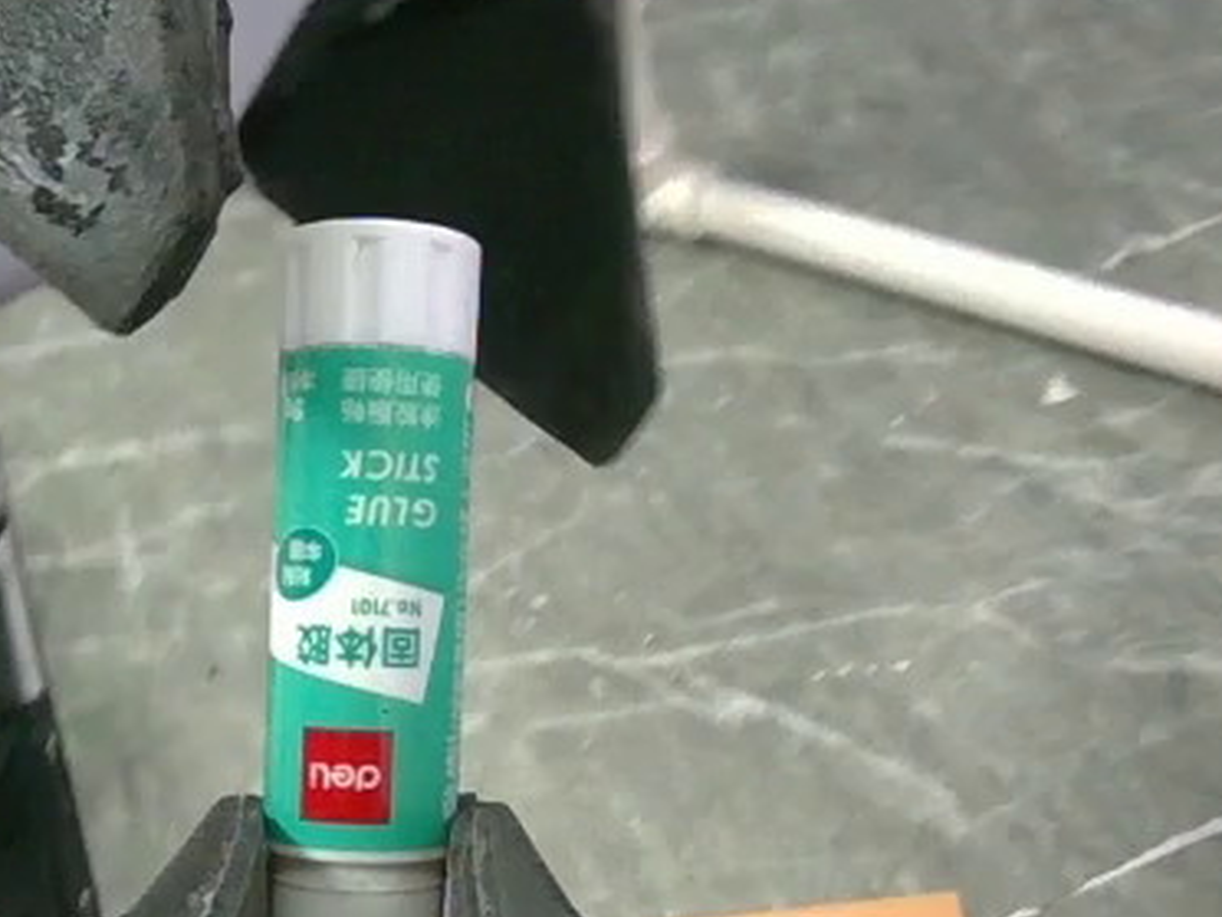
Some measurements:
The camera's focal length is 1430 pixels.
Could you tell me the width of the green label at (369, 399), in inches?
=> 0.7 in
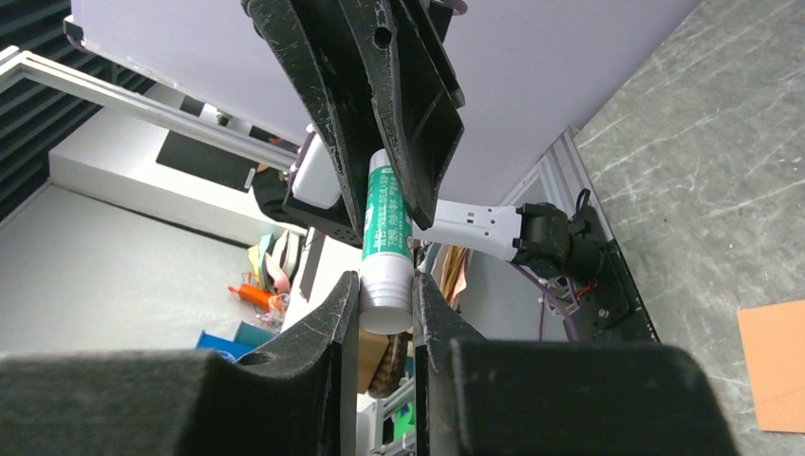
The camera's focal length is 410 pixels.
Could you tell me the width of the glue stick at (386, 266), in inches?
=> 0.7 in
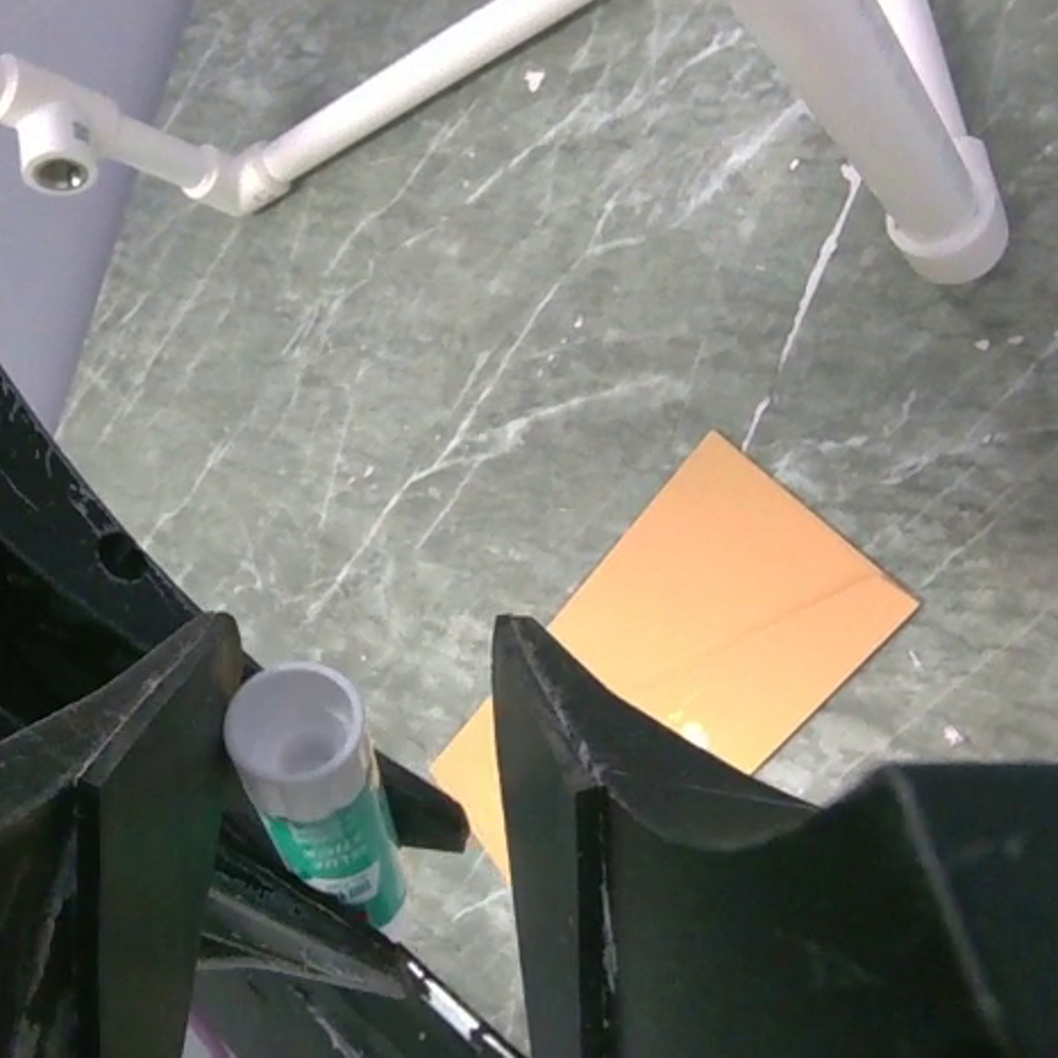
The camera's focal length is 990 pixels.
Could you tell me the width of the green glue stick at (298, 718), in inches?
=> 0.7 in
